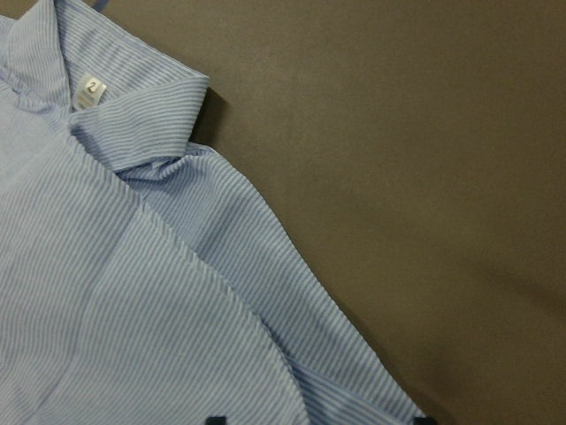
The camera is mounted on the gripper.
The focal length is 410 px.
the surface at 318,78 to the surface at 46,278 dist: 176 millimeters.
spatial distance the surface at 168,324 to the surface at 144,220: 53 millimeters.
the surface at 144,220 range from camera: 208 millimeters.
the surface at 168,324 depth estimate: 194 millimeters.
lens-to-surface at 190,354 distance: 190 millimeters.
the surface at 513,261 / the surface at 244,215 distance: 121 millimeters.
